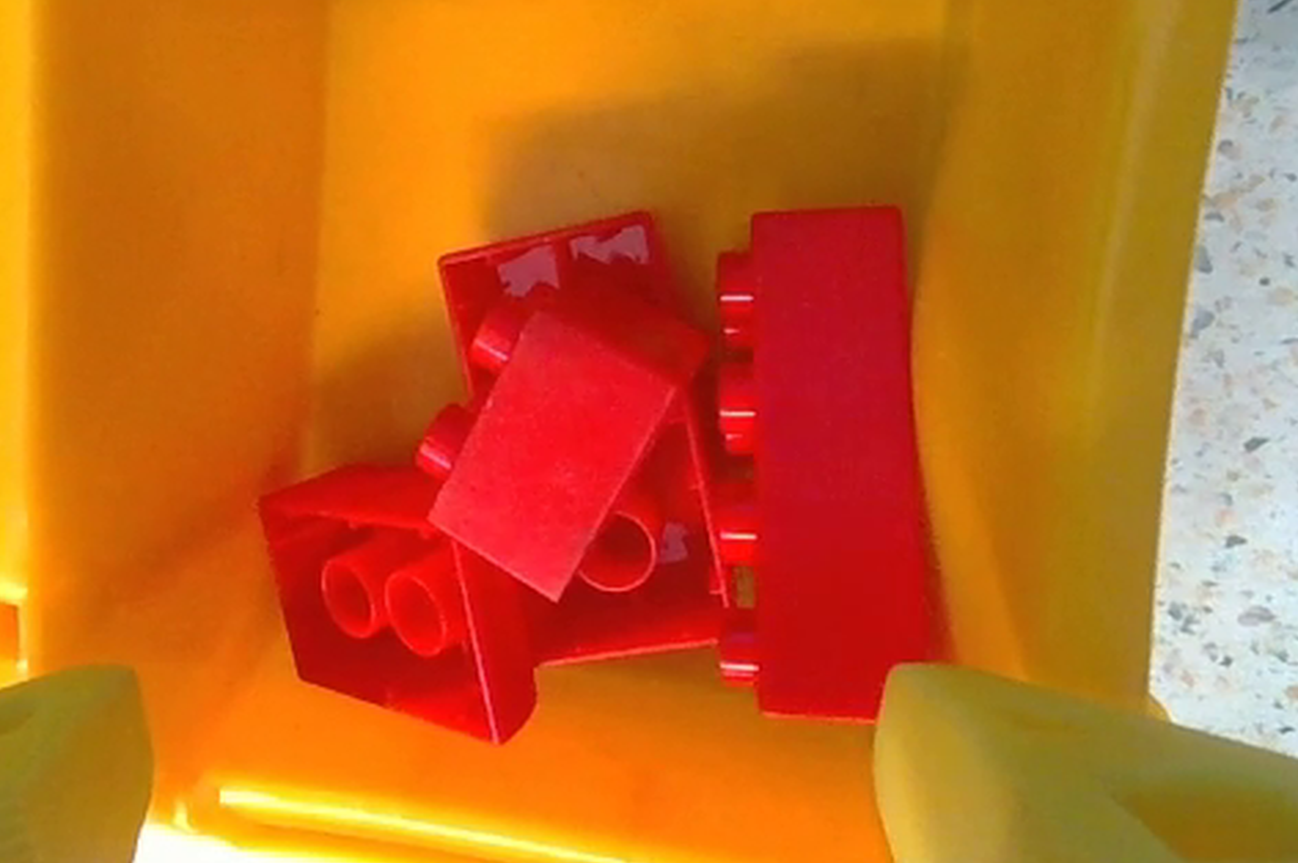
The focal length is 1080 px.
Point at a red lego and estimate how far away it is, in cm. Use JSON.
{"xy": [829, 529], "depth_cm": 13.1}
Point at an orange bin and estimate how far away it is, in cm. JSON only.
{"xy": [89, 12], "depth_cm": 11.7}
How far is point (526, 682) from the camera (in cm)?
15.1
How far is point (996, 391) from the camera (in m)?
0.116
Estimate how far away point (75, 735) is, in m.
0.079
